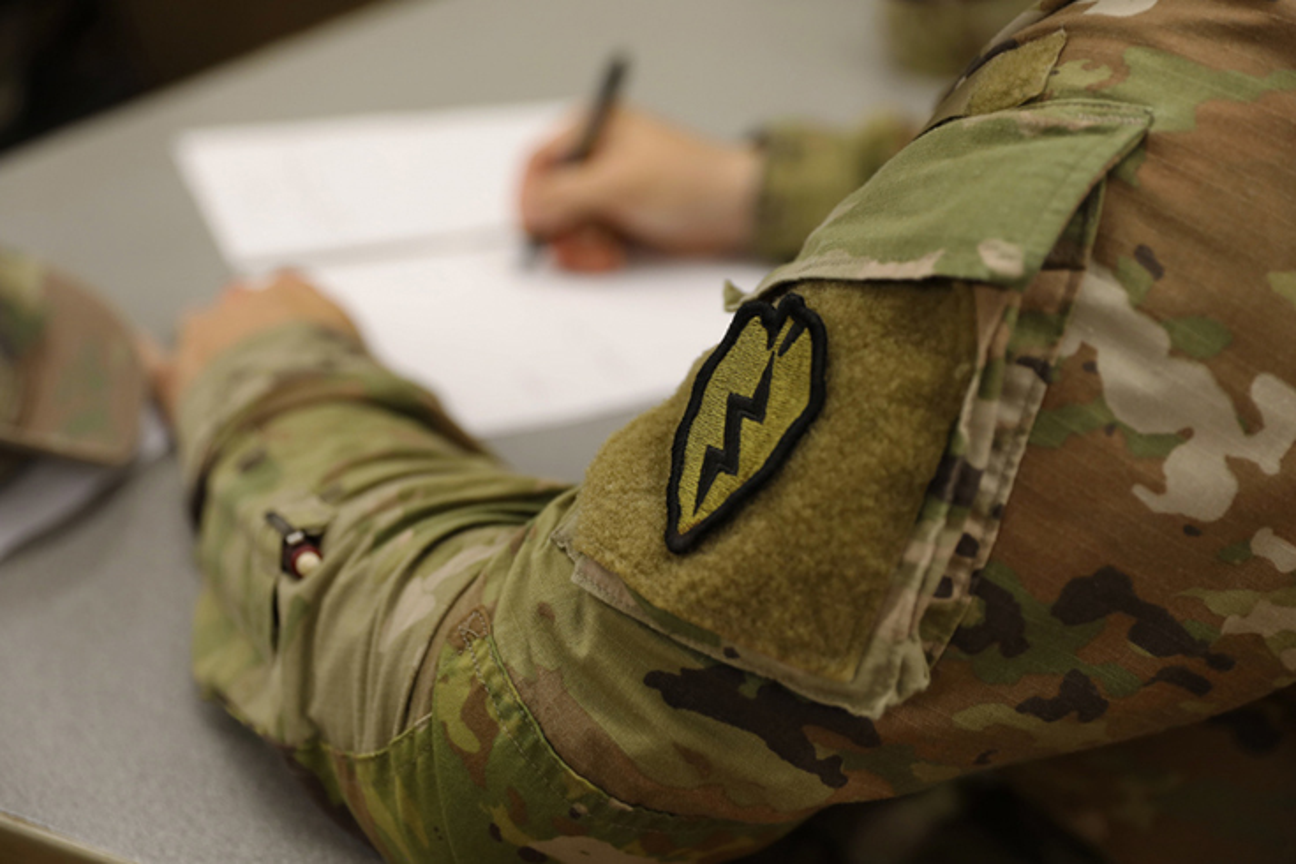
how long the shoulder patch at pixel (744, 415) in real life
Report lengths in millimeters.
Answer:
76 millimeters.
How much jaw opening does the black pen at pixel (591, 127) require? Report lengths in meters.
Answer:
0.009 meters.
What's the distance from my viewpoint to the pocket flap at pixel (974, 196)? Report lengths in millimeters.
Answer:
389 millimeters.
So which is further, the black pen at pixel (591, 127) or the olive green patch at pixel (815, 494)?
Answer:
The black pen.
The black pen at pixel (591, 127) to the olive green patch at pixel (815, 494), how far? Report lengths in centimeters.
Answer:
44.9 centimeters.
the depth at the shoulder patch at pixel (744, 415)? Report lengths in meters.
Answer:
0.404 meters.
